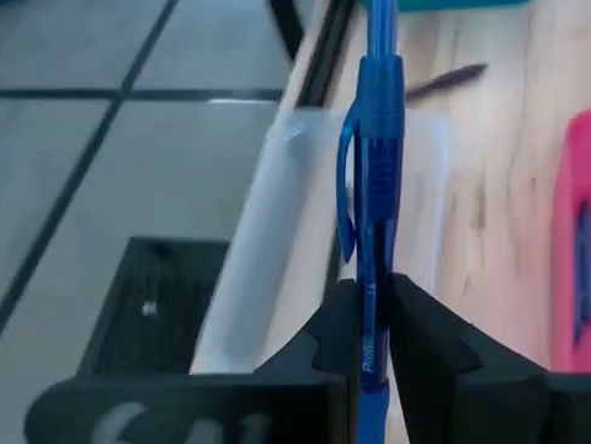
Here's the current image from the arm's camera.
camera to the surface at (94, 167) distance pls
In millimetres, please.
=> About 1737 mm from the camera.
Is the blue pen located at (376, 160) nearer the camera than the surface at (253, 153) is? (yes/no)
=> Yes.
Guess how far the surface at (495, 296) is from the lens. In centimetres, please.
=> I'd say 25.3 cm.
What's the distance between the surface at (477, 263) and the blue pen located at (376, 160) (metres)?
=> 0.213 m
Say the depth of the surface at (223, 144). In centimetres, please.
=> 157.8 cm or so.
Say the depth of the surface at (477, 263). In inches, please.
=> It's 10.5 in away.
